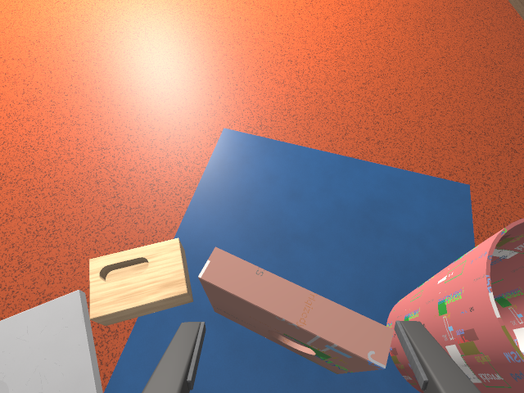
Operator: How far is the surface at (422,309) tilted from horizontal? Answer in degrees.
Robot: 87 deg
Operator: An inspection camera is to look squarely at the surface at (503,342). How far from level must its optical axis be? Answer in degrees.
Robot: 1 deg
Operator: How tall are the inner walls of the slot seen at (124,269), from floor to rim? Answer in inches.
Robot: 0.5 inches
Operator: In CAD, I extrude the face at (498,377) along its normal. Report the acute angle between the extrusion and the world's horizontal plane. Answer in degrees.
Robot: 2 deg
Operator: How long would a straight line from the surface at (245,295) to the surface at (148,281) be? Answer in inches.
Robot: 4.1 inches
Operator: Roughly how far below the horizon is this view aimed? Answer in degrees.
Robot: 59 deg
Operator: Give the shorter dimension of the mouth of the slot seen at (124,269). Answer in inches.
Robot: 0.5 inches
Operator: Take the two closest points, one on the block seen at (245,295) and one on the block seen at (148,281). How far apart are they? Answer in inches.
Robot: 0.8 inches
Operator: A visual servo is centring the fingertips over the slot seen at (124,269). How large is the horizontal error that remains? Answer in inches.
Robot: 5.1 inches
